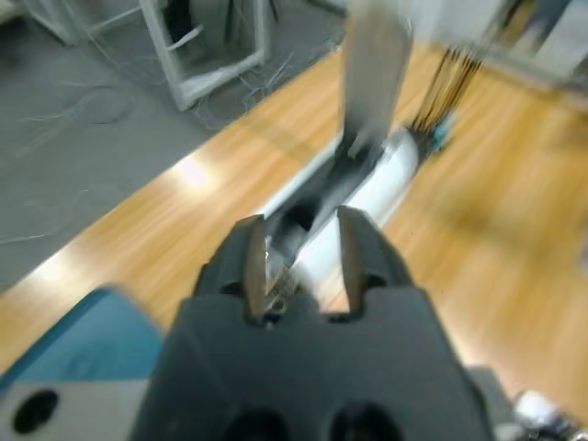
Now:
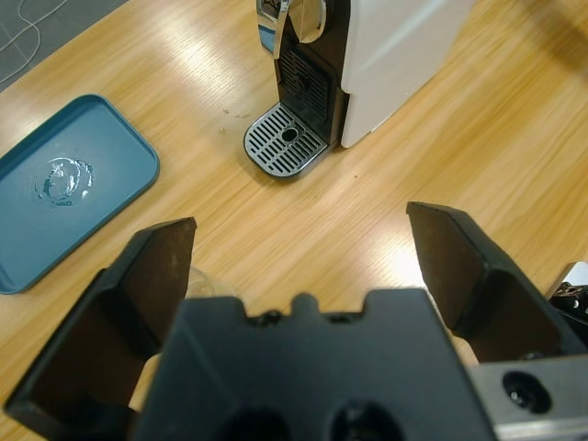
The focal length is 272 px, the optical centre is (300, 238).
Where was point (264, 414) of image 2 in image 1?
on the gripper
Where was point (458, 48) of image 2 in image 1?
[393, 220]
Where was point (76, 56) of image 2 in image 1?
[87, 248]
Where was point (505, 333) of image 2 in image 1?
on the gripper
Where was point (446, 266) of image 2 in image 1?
on the gripper
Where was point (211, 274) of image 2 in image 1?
out of view
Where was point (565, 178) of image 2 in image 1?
[491, 324]
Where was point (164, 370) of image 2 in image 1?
on the gripper
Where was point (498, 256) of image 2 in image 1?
on the gripper
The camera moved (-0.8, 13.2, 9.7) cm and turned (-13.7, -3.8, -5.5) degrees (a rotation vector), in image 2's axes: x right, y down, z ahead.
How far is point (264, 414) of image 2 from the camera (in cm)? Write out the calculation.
In image 1: it moves with the camera, so can't triangulate
Depth by eye ≈ 4.2 cm
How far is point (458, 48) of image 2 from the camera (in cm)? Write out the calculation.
In image 1: (393, 220)
Lens distortion: small
Without the rotation = (393, 220) rotated by (13.7, 3.8, 5.5) degrees = (423, 162)
Disparity in y = 162 - 48 = 114 px
Pixels from centre = 162 - 238 = -76 px
Depth = (focal length * move down - pixels from centre * move ahead) / disparity = (272 * 13.2 - (-76) * 9.7) / 114 = (3590.4 - (-737.2)) / 114 = 4327.6 / 114 = 38.0 cm
